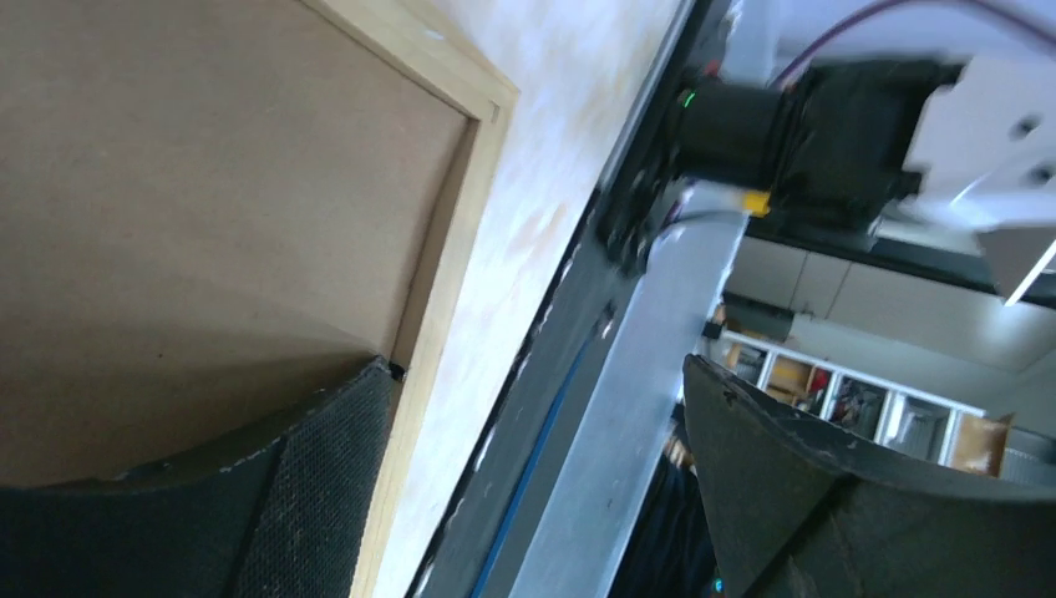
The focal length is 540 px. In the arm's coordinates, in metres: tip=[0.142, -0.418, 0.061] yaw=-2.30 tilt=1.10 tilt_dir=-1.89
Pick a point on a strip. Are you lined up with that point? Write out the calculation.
Strip: pixel (431, 299)
Where the gripper would land, going straight down: (435, 334)
Gap right in the picture: about -0.003 m
Gap up in the picture: about 0.014 m
Picture right, in the arm's axes = (cos(yaw), sin(yaw)) = (cos(-2.30), sin(-2.30)) = (-0.666, -0.746)
Picture up, in the arm's axes = (-sin(yaw), cos(yaw)) = (0.746, -0.666)
Move = gap right * picture right + gap up * picture up = -0.003 * (-0.666, -0.746) + 0.014 * (0.746, -0.666) = (0.012, -0.007) m
New position = tip + move = (0.142, -0.418) + (0.012, -0.007) = (0.154, -0.425) m
Length of the move = sqrt(0.012^2 + (-0.007)^2) = 0.014 m
Lined up (within 0.02 m)? 0.014 < 0.02, so yes
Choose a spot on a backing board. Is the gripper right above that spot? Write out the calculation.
Backing board: pixel (186, 187)
Where the gripper would land, going straight down: (435, 334)
Gap right in the picture: about -0.057 m
Gap up in the picture: about 0.061 m
Picture right, in the arm's axes = (cos(yaw), sin(yaw)) = (cos(-2.30), sin(-2.30)) = (-0.666, -0.746)
Picture up, in the arm's axes = (-sin(yaw), cos(yaw)) = (0.746, -0.666)
Move = gap right * picture right + gap up * picture up = -0.057 * (-0.666, -0.746) + 0.061 * (0.746, -0.666) = (0.083, 0.002) m
New position = tip + move = (0.142, -0.418) + (0.083, 0.002) = (0.225, -0.416) m
Length of the move = sqrt(0.083^2 + 0.002^2) = 0.083 m
Lined up (within 0.02 m)? 0.083 >= 0.02, so no
